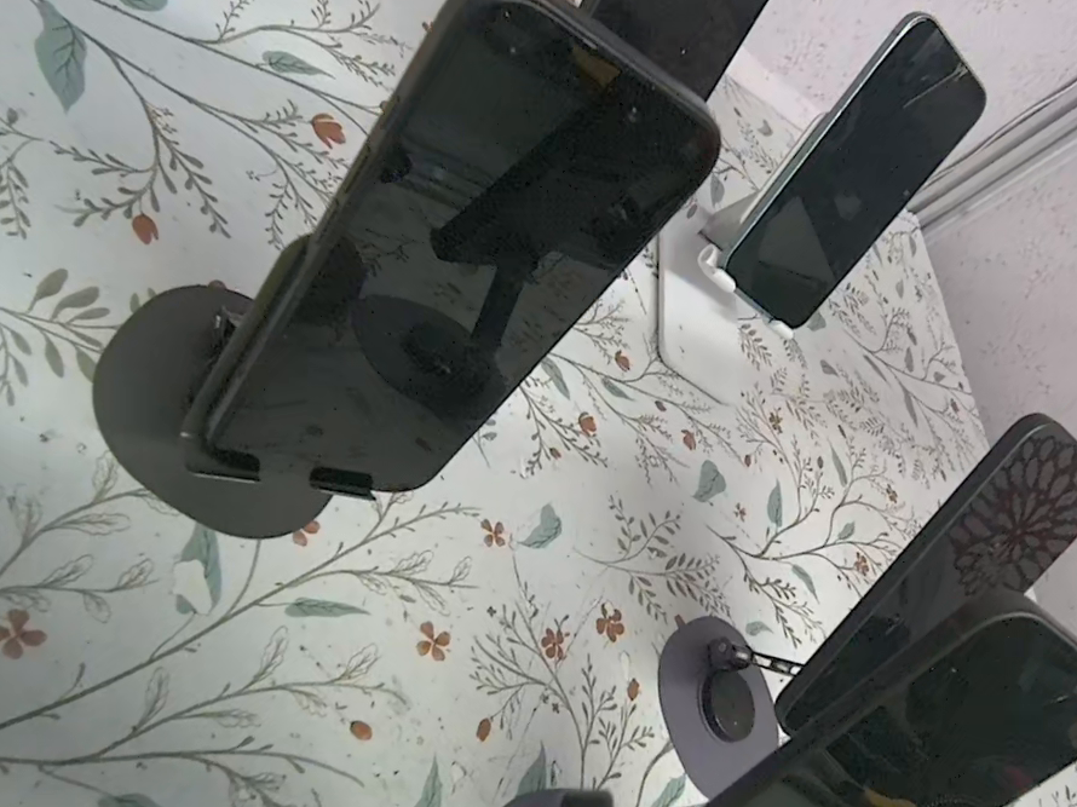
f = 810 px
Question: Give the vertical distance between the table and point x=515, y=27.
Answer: about 17.5 cm

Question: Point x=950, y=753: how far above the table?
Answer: about 15.5 cm

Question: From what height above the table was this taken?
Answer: about 25.6 cm

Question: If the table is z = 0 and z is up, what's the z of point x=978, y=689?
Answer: about 17.0 cm

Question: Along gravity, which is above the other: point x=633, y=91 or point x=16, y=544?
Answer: point x=633, y=91

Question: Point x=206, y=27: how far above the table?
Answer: about 0.0 cm

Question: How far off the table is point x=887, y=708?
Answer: about 15.4 cm

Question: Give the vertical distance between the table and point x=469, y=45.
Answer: about 16.8 cm

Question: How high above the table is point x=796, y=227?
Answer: about 8.3 cm

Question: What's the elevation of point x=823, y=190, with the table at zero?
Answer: about 10.1 cm

